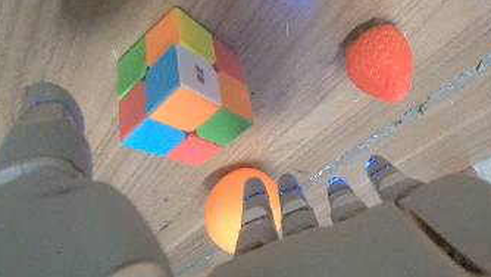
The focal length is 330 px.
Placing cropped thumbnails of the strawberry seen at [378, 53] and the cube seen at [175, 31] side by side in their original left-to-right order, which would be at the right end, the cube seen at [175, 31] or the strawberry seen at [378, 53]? the strawberry
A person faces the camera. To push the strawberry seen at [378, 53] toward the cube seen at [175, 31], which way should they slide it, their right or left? right
